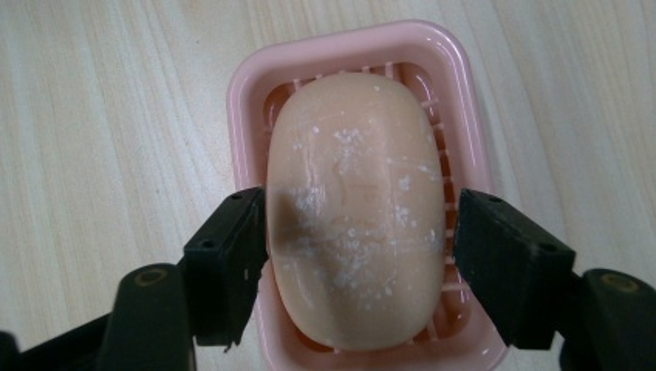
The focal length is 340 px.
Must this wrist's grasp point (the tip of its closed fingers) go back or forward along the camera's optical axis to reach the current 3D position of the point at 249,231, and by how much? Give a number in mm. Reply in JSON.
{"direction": "back", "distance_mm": 33}

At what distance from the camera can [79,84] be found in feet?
0.525

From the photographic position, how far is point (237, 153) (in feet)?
0.385

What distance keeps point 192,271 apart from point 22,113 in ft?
0.532

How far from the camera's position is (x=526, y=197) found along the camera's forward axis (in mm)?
141

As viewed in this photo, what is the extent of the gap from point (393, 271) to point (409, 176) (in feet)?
0.095

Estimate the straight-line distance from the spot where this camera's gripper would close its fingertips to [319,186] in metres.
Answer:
0.016

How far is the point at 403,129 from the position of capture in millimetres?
104

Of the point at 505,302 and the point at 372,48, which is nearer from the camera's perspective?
the point at 505,302

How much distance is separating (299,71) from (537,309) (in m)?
0.099

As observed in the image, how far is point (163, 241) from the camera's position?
0.500 ft

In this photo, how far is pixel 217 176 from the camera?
15.2 cm

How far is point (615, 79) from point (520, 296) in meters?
0.127

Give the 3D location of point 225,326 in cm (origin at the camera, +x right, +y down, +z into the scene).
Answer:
(-2.1, 2.9, 6.9)

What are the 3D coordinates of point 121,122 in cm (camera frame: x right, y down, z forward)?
(-9.7, -2.9, 15.7)

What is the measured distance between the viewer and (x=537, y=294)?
65 millimetres

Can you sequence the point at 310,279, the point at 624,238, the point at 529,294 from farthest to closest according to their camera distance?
the point at 624,238, the point at 310,279, the point at 529,294

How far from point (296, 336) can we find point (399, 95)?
8.9 cm

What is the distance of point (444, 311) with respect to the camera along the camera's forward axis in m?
0.123

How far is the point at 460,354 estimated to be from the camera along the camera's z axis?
110mm

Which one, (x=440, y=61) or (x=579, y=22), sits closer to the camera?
(x=440, y=61)

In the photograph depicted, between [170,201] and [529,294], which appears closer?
[529,294]

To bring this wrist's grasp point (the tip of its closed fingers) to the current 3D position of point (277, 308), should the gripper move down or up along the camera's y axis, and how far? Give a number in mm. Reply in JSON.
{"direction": "down", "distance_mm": 36}

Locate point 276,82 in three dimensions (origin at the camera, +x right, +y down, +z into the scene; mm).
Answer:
(-18, -37, 121)

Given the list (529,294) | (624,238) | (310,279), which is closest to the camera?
(529,294)

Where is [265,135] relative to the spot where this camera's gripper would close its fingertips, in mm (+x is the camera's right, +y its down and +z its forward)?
(-31, -24, 8)

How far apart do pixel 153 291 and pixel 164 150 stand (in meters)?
0.109
